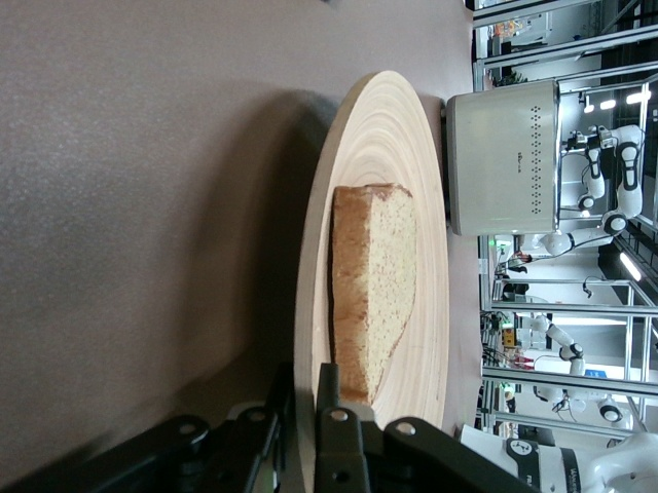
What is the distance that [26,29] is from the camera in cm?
9.9

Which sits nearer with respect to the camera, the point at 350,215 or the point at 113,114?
the point at 113,114

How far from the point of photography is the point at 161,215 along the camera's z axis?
0.448 feet

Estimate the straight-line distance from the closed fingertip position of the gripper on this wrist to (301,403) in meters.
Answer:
0.03

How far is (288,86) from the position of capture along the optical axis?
0.21m

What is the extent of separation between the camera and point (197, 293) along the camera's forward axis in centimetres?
15.2

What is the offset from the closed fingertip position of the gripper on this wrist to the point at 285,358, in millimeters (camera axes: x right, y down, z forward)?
(-14, -6, 44)

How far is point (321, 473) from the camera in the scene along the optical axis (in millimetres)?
86

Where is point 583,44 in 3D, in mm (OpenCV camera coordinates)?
(1024, -842, 1611)

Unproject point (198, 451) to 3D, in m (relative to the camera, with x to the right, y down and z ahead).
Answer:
(-0.036, 0.054, 0.107)

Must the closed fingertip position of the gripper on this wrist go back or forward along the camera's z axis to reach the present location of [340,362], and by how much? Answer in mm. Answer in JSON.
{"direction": "forward", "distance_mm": 37}

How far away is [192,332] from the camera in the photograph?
149 millimetres

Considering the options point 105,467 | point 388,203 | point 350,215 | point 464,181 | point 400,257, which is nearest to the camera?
point 105,467

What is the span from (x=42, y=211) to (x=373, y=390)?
170 mm

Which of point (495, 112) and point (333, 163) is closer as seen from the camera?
point (333, 163)

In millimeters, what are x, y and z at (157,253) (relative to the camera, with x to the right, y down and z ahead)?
(-59, 1, 135)

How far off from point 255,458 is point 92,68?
0.12 metres

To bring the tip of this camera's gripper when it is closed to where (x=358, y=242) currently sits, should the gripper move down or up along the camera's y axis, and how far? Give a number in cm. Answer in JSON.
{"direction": "up", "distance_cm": 6.6}

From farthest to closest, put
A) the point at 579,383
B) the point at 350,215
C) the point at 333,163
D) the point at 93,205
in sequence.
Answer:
the point at 579,383 > the point at 350,215 > the point at 333,163 > the point at 93,205

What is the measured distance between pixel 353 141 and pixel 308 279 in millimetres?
94

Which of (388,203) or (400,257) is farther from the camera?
(400,257)

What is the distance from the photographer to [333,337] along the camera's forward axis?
0.675ft

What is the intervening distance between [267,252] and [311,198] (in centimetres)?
5.1

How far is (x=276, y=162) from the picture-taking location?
203 millimetres

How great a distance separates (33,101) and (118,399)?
8.6 cm

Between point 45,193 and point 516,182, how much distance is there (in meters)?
0.68

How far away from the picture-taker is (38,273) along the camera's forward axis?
0.10m
